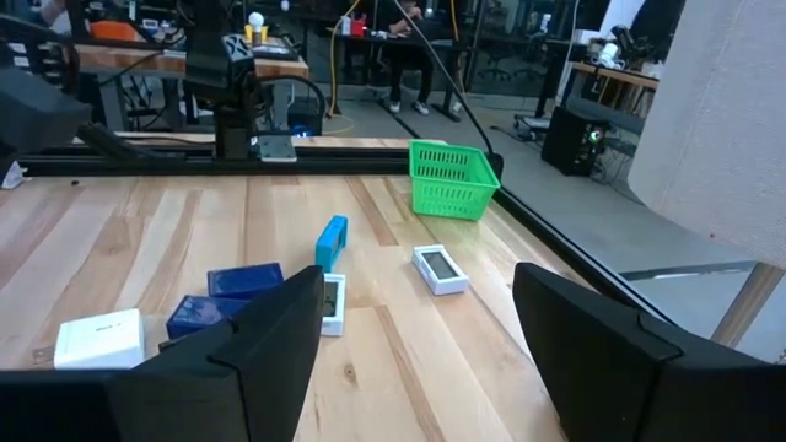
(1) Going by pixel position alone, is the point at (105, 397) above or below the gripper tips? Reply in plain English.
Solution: The point at (105, 397) appears below the gripper tips in the frame.
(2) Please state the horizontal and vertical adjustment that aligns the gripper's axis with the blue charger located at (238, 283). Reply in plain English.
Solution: Aligning the claw with the blue charger located at (238, 283) in the tool frame takes 5 inches left and 4 inches down.
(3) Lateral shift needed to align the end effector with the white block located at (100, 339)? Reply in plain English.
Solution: The side-to-side move that centers the gripper on the white block located at (100, 339) is 8 inches left.
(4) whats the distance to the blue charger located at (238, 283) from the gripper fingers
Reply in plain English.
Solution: The straight-line distance between the gripper tips and the blue charger located at (238, 283) is 11 inches.
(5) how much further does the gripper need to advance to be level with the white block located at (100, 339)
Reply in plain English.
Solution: Looking down the gripper's axis, the fingertips are behind the white block located at (100, 339) by 5 inches.
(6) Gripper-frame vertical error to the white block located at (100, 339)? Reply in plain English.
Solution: In the end effector frame, the vertical misalignment between the approach axis and the white block located at (100, 339) is 4 inches down.
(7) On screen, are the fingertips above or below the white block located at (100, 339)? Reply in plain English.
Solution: In the camera image, the fingertips are above the white block located at (100, 339).
